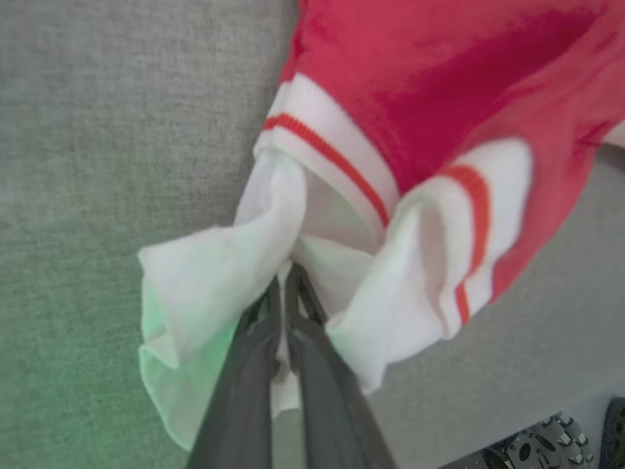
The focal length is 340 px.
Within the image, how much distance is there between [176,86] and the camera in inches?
3.34

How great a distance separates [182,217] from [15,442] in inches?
2.91

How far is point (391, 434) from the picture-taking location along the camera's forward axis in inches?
5.40

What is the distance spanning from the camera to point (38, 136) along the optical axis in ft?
0.241

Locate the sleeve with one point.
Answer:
[202,280]

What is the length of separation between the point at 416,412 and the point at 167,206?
4.95 inches

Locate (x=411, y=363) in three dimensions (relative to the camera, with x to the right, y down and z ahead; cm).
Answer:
(3.8, 5.0, 13.3)

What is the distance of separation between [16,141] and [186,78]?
1.65 inches

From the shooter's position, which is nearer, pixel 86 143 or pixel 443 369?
pixel 86 143

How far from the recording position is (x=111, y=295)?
0.273ft

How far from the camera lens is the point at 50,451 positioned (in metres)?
0.083

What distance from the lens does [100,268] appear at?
0.267 feet

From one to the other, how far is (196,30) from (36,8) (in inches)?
1.40

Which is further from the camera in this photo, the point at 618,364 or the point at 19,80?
the point at 618,364

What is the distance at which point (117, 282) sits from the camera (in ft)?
0.274

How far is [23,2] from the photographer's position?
2.76 inches

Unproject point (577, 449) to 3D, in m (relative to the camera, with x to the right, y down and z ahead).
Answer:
(0.362, 0.295, 0.465)
